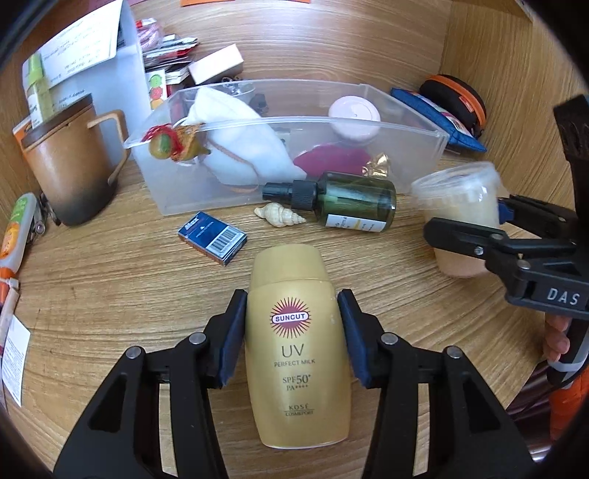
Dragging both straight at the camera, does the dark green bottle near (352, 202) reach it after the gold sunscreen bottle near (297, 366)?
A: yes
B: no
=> A: yes
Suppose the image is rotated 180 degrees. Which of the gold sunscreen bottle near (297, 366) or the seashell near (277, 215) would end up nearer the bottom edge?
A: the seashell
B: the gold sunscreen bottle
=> A: the seashell
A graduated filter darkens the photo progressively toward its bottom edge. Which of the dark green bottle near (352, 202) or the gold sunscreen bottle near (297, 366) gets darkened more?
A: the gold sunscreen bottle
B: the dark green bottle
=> A: the gold sunscreen bottle
